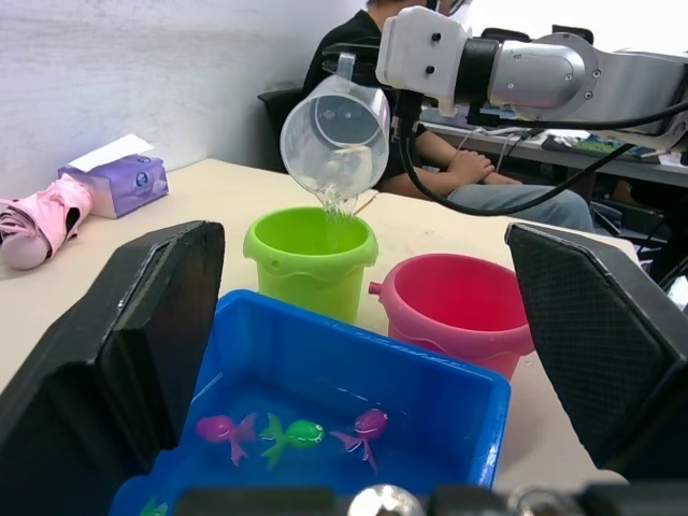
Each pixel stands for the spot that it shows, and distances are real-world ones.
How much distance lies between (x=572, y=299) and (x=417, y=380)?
190 mm

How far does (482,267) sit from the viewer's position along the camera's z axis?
323 mm

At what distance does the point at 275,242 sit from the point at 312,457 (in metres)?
0.192

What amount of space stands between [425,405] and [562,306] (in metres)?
0.195

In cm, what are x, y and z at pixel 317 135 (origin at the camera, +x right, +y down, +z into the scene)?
(-2.1, -10.2, 35.3)

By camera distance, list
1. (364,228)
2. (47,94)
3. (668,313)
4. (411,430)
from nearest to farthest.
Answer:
(668,313) → (411,430) → (364,228) → (47,94)

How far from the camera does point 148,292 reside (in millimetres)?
63

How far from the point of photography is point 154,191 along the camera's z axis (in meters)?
0.651

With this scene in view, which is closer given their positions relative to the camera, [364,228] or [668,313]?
[668,313]

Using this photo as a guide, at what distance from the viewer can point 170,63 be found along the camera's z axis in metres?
0.774

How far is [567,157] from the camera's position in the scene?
1.017 m

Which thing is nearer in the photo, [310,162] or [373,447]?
[373,447]

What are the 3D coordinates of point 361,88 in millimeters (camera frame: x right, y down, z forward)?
(15, -133, 330)

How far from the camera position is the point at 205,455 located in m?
0.257

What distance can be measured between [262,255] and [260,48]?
796mm

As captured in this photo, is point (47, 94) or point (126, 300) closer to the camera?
point (126, 300)

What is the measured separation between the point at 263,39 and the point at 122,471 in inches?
41.20

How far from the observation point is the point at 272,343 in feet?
0.961

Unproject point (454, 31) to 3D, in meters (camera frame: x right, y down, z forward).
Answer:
(0.076, -0.154, 0.284)

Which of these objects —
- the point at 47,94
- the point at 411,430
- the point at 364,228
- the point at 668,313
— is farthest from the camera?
the point at 47,94

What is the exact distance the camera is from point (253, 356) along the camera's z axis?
306mm

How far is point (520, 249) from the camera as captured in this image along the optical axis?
96 mm

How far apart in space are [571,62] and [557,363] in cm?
27.3
